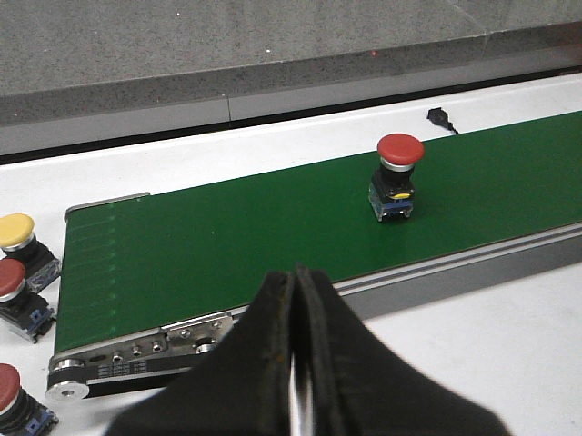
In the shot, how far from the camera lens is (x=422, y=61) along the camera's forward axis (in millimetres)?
625

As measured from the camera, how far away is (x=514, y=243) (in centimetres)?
39.6

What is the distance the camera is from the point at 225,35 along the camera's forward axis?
2.056 ft

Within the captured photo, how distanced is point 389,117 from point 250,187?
0.29 metres

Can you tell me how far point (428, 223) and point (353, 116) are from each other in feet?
0.94

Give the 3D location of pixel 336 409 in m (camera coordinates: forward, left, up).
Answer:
(0.064, -0.006, -0.030)

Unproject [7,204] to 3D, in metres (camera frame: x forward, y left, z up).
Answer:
(0.528, 0.334, -0.008)

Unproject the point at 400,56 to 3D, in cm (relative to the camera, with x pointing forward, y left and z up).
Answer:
(61.0, -14.8, 19.2)

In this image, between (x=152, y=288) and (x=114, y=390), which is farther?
(x=152, y=288)

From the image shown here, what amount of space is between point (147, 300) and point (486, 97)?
0.57 meters

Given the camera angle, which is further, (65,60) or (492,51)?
(492,51)

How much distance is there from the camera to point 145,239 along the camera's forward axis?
0.40 meters

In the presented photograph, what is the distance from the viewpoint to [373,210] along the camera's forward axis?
0.42 m

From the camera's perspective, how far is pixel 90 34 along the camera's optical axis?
62.9cm

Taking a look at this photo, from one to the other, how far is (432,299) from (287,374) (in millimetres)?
374

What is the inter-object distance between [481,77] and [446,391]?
28.24 inches

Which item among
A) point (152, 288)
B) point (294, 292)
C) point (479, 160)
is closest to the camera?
point (294, 292)

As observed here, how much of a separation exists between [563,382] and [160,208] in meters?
0.38

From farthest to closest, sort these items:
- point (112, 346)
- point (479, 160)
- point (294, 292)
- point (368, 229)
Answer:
point (479, 160), point (368, 229), point (112, 346), point (294, 292)

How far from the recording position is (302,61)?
22.83 inches

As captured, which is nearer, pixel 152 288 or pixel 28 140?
pixel 152 288

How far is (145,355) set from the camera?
13.27 inches

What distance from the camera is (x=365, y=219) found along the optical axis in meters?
0.41
